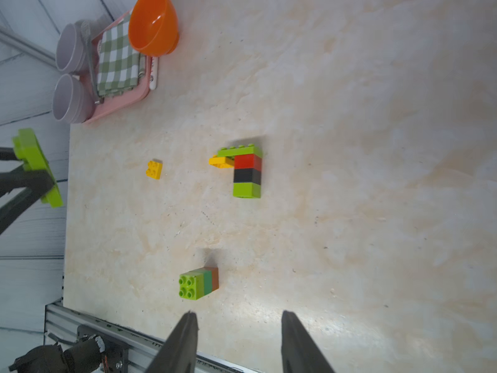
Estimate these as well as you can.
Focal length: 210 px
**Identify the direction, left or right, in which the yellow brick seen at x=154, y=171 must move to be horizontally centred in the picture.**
right

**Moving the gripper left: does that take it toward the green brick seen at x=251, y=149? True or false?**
False.

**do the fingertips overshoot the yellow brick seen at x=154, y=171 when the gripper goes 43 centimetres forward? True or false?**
True.

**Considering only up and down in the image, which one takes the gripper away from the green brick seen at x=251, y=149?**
down

